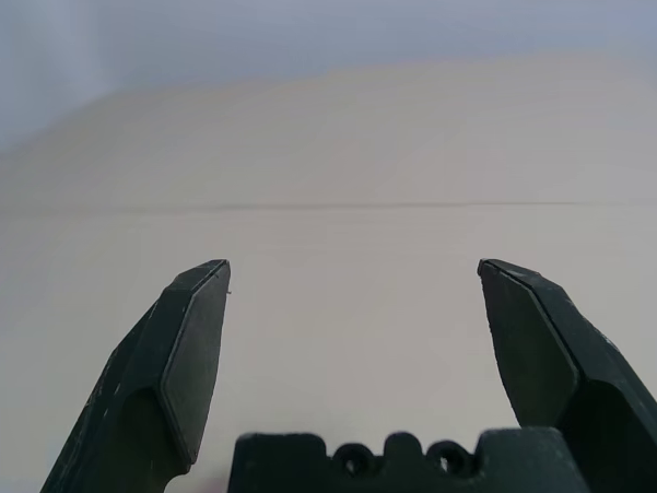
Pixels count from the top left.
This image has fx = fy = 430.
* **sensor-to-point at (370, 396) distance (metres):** 0.290
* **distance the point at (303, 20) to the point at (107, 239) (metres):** 0.603
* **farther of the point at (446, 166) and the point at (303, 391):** point at (446, 166)
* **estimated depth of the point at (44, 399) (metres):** 0.321
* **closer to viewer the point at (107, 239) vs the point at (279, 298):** point at (279, 298)
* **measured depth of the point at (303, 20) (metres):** 0.856
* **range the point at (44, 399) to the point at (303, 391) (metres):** 0.201
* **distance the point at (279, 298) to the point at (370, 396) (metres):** 0.127
